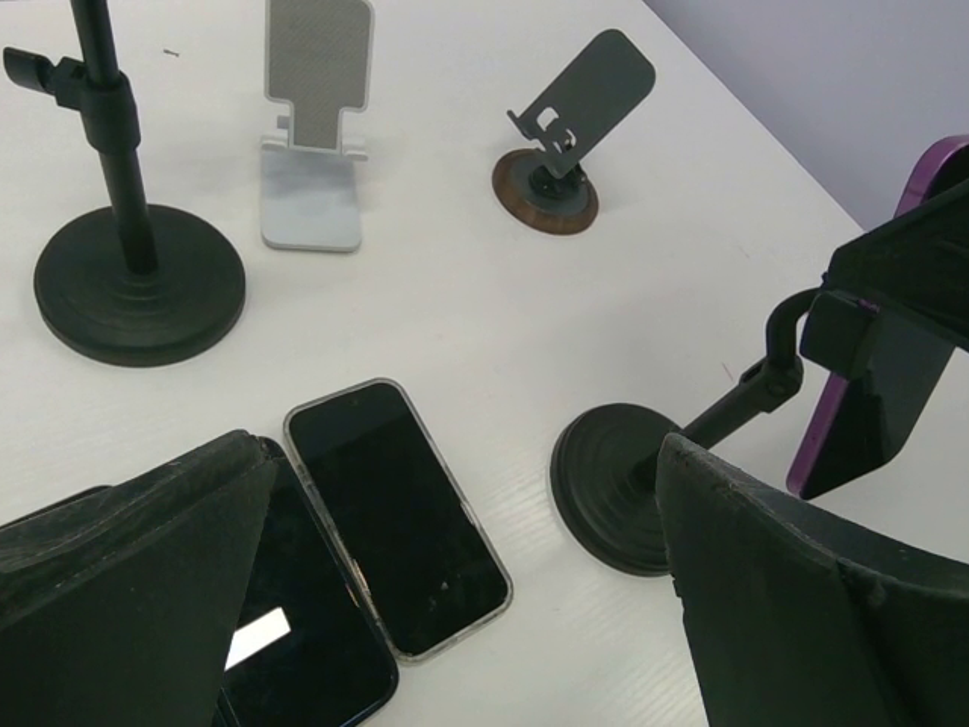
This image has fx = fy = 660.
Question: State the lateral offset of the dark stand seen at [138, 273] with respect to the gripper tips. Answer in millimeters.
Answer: Left by 192mm.

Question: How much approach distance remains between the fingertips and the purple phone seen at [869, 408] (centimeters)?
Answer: Around 6.6cm.

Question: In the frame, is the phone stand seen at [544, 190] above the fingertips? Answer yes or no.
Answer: Yes.

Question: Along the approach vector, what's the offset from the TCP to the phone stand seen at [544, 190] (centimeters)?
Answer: Around 37.1cm.

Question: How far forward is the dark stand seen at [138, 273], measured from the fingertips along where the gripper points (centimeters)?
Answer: Around 19.4cm.

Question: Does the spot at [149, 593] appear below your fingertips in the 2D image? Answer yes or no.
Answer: Yes.

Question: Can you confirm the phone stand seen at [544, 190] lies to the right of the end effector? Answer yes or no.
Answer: Yes.

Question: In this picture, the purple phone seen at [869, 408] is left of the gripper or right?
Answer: Right.

